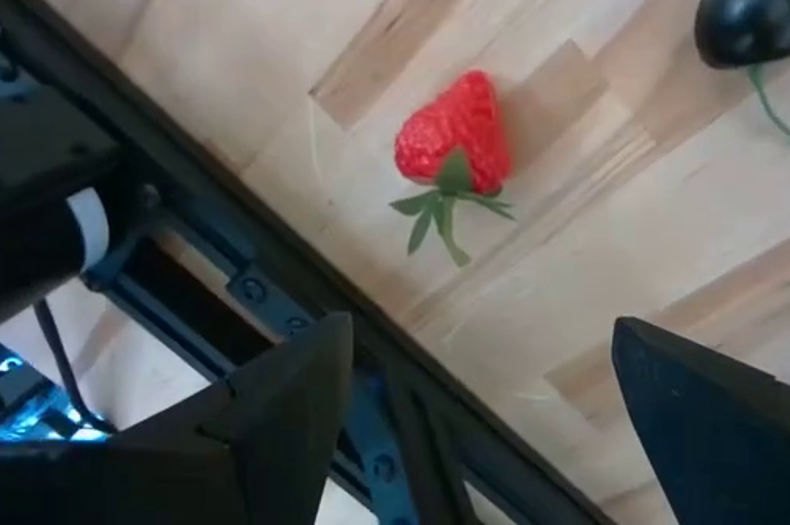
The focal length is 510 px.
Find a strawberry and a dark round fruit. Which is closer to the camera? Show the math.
Strawberry: at (452, 153), depth: about 13.6 cm
Dark round fruit: at (759, 7), depth: about 11.1 cm
Depths: 11.1 < 13.6
Answer: dark round fruit
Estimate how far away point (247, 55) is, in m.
0.16
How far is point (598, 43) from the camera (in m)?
0.14
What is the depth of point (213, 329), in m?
0.20
